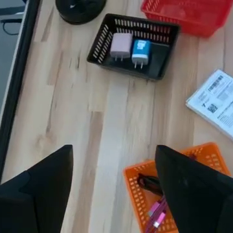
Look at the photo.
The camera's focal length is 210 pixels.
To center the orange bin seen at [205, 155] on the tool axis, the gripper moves 7 inches to the right and 5 inches down.
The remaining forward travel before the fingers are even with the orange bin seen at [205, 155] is 8 inches.
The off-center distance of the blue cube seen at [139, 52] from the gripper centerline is 3 inches to the right.
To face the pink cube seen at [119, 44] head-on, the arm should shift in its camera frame up.
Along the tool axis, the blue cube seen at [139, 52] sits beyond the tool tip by 13 inches.
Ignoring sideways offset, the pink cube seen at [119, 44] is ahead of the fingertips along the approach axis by 14 inches.
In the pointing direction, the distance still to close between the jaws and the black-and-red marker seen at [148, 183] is 8 inches.
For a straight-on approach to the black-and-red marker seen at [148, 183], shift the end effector 3 inches to the right and 7 inches down.
